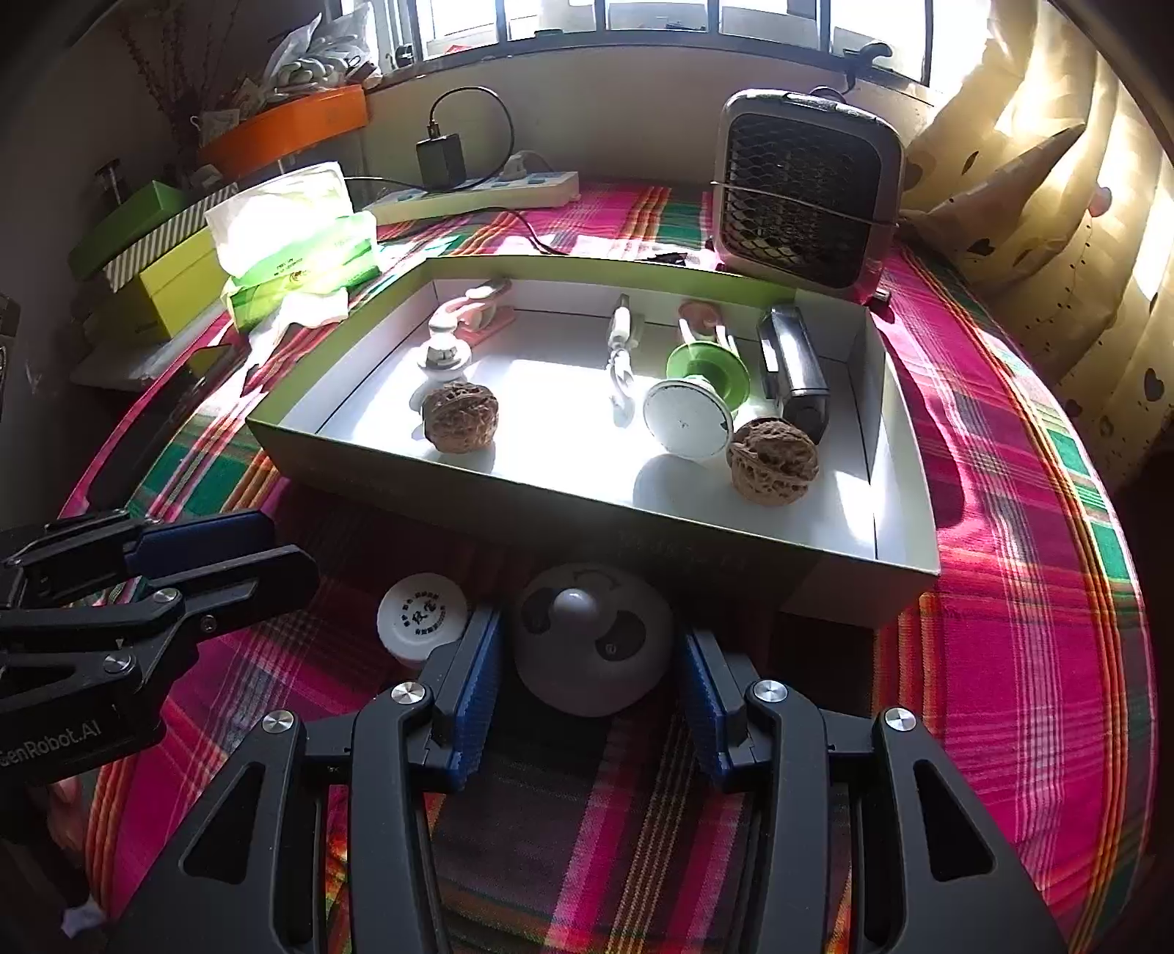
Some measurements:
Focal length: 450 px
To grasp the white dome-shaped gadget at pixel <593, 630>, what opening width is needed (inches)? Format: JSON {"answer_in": 1.6}
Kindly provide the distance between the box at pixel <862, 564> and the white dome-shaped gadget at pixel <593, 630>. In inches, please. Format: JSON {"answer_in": 2.7}
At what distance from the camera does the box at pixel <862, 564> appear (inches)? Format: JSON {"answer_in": 3.8}
